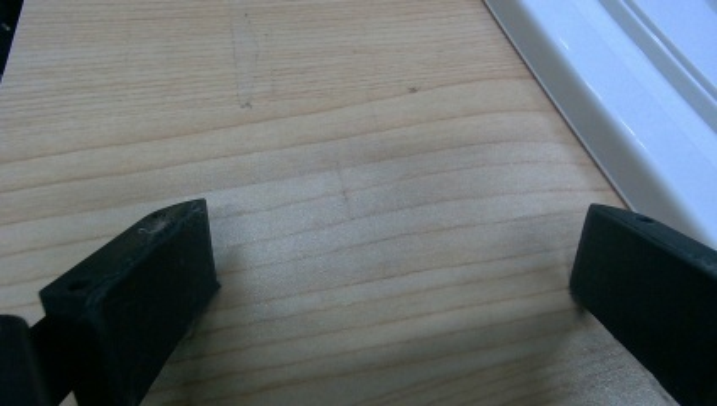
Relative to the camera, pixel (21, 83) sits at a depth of 12.4 cm.
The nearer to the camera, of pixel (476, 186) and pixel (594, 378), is pixel (594, 378).
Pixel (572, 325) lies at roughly 9.2 cm from the camera.
